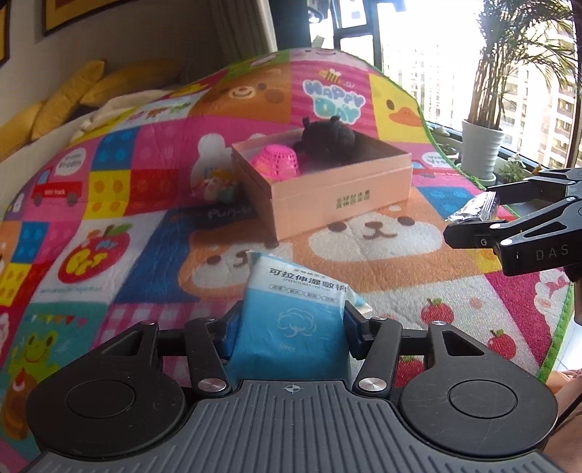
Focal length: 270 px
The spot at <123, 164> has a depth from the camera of 0.413 m.
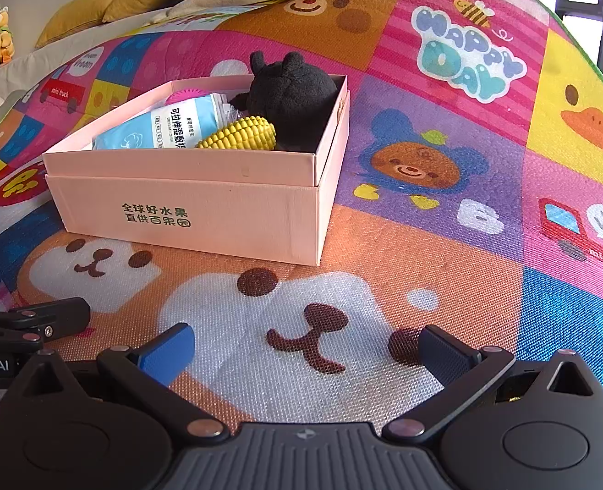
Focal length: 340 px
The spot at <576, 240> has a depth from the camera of 0.211 m.
